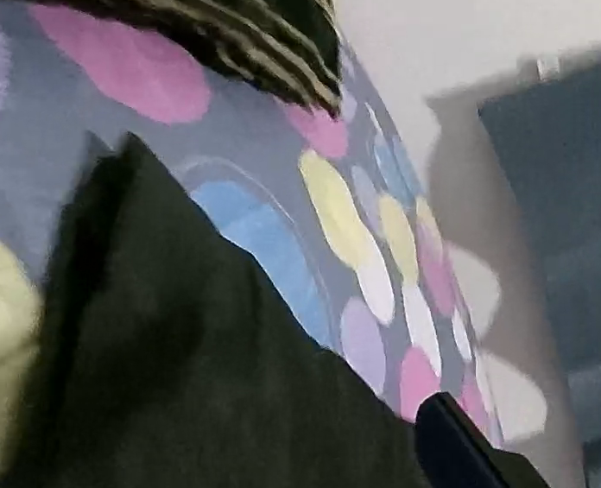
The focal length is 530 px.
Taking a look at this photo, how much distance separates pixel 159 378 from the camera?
0.155 metres

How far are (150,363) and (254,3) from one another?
196 millimetres

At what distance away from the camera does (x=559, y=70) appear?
29.59 inches

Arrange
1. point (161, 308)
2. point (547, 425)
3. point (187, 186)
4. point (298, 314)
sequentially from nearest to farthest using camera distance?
point (161, 308) < point (187, 186) < point (298, 314) < point (547, 425)

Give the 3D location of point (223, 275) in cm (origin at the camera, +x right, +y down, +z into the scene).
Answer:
(-2.9, 1.2, 20.1)

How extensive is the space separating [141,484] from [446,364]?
1.654 ft

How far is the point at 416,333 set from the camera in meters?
0.505

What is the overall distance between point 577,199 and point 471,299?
0.870 feet

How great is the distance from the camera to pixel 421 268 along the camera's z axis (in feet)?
2.020

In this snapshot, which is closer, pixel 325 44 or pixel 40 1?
pixel 40 1

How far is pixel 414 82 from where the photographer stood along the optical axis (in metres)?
0.819

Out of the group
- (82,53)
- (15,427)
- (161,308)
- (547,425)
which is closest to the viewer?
(15,427)

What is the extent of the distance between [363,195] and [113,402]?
1.263ft

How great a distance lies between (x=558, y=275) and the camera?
30.66 inches

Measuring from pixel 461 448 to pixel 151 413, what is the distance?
0.089 m

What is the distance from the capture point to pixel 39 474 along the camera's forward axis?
0.372ft

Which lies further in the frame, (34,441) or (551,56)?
(551,56)

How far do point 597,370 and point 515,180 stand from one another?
1.182 ft

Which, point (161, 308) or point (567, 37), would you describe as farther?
point (567, 37)

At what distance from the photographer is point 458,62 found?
2.600 ft

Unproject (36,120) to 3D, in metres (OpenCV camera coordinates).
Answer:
(-0.087, -0.043, 0.164)

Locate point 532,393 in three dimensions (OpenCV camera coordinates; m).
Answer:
(0.450, 0.273, 0.939)

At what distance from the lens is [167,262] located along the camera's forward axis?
0.178 metres
